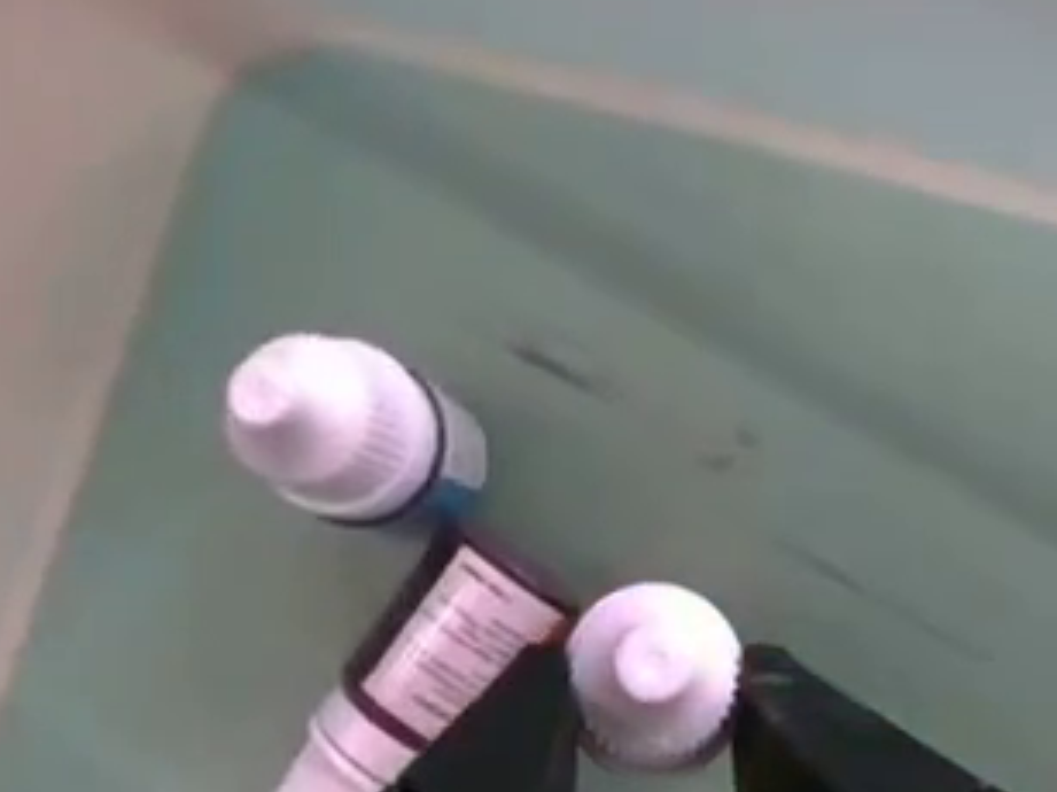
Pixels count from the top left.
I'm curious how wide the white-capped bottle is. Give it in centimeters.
1.5 cm

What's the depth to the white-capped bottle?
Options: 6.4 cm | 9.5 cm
9.5 cm

